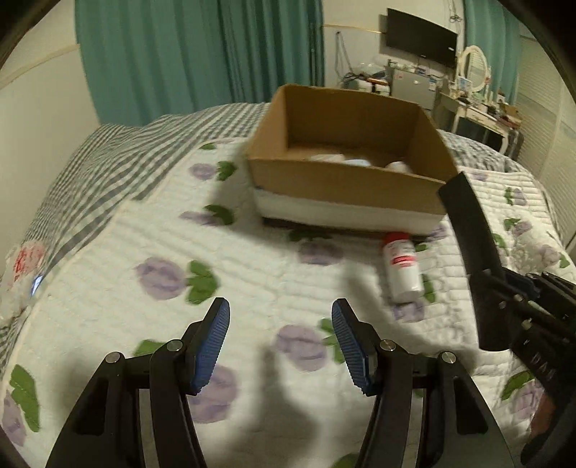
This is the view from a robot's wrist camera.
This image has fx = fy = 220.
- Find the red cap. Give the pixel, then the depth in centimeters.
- x=396, y=237, 22.7 cm
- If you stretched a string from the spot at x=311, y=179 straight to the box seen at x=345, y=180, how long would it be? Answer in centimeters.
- 3.0 cm
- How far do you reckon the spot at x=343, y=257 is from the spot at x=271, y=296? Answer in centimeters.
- 9.4 cm
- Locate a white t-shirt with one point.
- I can't tell, because I don't see any white t-shirt.
